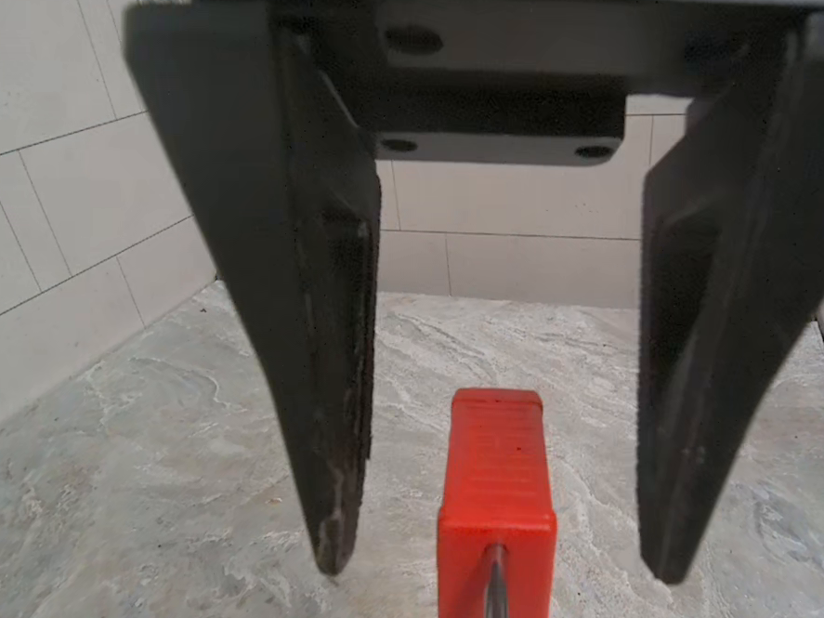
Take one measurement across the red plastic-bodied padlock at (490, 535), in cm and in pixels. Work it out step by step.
True span ≈ 2.0 cm
Endpoints: (438, 533), (556, 538)
Apparent span = sqrt((556 - 438)^2 + (538 - 533)^2) = 118 px
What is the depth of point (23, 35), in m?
0.59
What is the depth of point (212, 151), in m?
0.08
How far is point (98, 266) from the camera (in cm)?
68.7
